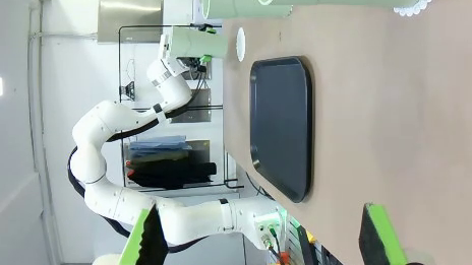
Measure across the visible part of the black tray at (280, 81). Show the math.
Actual size: about 26.2 cm
Opposite edges: (281, 58), (281, 191)
Apparent size = 191 - 58 = 133 px
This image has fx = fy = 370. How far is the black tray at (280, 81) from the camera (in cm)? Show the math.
Distance from the camera = focal length * actual size / apparent size = 370 * 26.2 / 133 = 72.9 cm
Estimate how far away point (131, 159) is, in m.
4.201
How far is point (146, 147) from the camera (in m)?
4.242
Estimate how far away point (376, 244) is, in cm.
11.3
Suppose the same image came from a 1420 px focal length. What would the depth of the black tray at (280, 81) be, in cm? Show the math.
Distance from the camera = focal length * actual size / apparent size = 1420 * 26.2 / 133 = 279.7 cm
